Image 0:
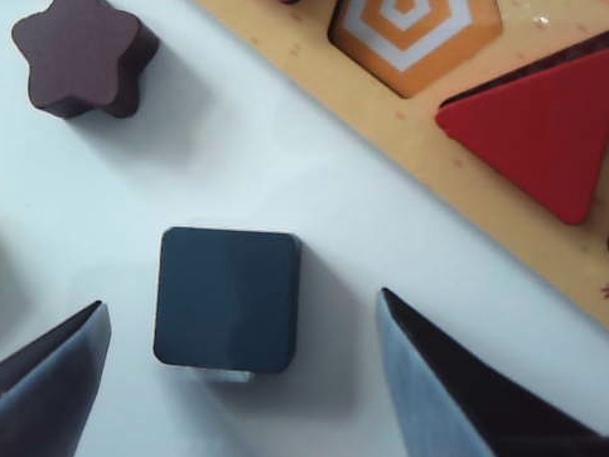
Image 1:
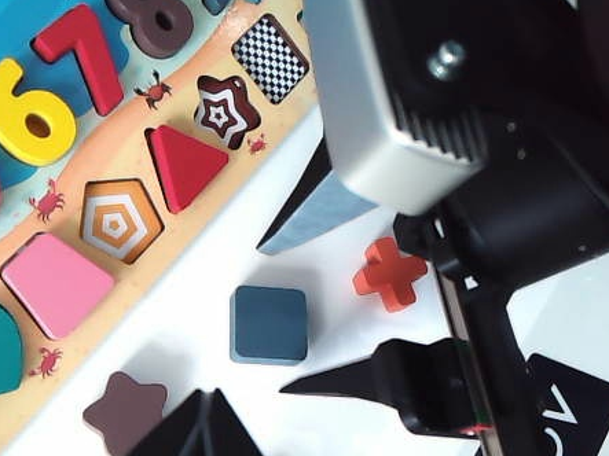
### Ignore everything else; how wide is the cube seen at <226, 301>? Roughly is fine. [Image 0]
3 cm, roughly.

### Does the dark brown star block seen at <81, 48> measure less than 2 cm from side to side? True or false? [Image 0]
False

